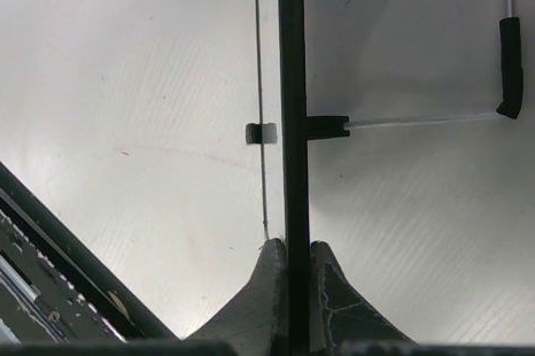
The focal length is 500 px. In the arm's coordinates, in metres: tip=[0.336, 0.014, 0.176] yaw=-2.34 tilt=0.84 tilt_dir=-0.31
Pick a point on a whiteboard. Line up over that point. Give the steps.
Whiteboard: at (396, 44)
Going straight down, the gripper lands at: (429, 183)
Error right in the picture ≈ -0.023 m
Error up in the picture ≈ 0.084 m
Picture right, in the arm's axes = (cos(yaw), sin(yaw)) = (cos(-2.34), sin(-2.34)) = (-0.696, -0.718)
Picture up, in the arm's axes = (-sin(yaw), cos(yaw)) = (0.718, -0.696)
Move = error right × picture right + error up × picture up = -0.023 × (-0.696, -0.718) + 0.084 × (0.718, -0.696) = (0.076, -0.042) m
Goal = tip + move = (0.336, 0.014) + (0.076, -0.042) = (0.412, -0.028) m
Length of the move = √(0.076² + (-0.042)²) = 0.087 m
Lined up already (within 0.02 m)? 0.087 ≥ 0.02, so no
